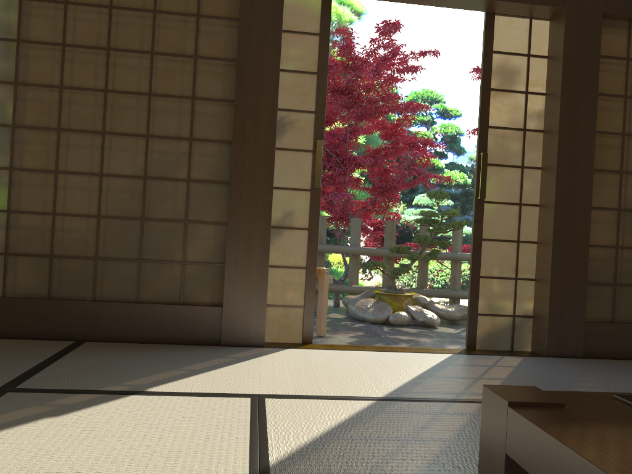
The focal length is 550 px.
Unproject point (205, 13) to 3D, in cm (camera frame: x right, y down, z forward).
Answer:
(-67, -135, 332)

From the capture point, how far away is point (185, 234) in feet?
10.9

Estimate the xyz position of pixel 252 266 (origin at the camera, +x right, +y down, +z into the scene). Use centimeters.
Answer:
(-38, 18, 327)

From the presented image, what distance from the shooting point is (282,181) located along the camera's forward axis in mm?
3492

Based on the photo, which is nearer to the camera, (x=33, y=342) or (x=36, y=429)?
(x=36, y=429)

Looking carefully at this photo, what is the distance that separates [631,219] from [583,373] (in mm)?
1225

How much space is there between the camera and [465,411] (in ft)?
7.28

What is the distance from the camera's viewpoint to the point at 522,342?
3.68 metres

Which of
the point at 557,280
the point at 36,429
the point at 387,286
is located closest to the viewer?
the point at 36,429

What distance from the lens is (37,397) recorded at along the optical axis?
209 cm

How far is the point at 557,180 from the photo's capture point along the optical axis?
137 inches

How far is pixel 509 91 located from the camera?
12.0 feet

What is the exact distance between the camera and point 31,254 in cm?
321

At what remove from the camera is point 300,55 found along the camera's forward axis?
11.5 feet

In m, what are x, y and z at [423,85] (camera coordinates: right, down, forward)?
(1.95, -2.74, 9.91)

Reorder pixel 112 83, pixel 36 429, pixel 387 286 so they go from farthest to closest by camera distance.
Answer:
pixel 387 286
pixel 112 83
pixel 36 429

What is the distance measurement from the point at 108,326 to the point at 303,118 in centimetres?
175

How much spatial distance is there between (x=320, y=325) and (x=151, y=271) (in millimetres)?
1514

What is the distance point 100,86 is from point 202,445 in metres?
2.37

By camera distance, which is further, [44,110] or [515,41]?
[515,41]

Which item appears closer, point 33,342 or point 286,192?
point 33,342

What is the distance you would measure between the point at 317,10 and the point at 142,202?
1.64m

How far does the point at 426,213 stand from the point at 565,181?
1927 mm
